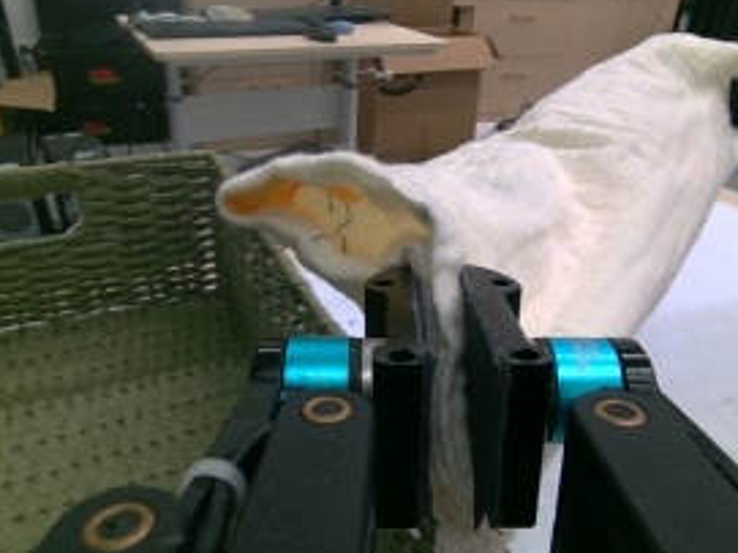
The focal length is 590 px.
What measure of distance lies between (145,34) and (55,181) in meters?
1.331

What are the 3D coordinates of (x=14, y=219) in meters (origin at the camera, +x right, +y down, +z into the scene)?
(-0.861, -0.139, 1.449)

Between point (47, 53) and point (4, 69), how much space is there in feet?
0.916

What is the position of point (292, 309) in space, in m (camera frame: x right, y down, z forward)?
(-0.035, 0.015, 0.276)

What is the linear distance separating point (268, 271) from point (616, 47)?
3508mm

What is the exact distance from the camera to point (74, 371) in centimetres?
37.7

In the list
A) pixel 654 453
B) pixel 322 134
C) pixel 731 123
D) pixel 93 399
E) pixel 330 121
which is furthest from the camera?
pixel 322 134

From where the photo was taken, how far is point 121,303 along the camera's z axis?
0.432m

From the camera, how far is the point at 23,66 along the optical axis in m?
2.650

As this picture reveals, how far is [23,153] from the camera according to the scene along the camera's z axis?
157.0 centimetres

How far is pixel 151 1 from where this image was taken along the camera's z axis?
8.914 ft

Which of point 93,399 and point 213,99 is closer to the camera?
point 93,399

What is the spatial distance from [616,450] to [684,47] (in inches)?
11.09

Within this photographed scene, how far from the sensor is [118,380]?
372mm

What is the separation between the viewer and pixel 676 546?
0.050 metres

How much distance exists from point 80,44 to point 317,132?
1098mm

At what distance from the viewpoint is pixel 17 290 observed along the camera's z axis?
39.9 centimetres

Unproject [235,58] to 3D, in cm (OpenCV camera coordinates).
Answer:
(-32.0, -52.3, 143.4)

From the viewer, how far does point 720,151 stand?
0.267 m

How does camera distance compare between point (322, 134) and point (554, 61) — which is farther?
point (554, 61)

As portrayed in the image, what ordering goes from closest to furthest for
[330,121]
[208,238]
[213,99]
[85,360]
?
[85,360] → [208,238] → [213,99] → [330,121]

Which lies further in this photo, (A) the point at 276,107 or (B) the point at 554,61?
(B) the point at 554,61

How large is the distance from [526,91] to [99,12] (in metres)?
2.121
